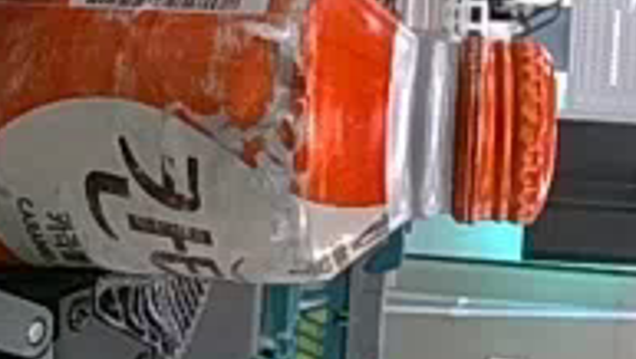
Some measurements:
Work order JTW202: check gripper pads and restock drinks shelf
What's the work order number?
The work order number is JTW202.
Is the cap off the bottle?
No, it's on
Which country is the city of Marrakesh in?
Morocco
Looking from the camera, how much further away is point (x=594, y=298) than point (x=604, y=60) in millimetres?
581 mm.
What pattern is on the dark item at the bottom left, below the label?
Black and white stripes
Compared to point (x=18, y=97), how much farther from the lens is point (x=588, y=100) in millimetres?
1407 mm.
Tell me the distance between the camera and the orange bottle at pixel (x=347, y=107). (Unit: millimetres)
134 mm.
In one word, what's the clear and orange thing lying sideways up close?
Bottle
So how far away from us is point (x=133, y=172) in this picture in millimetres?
141 mm.
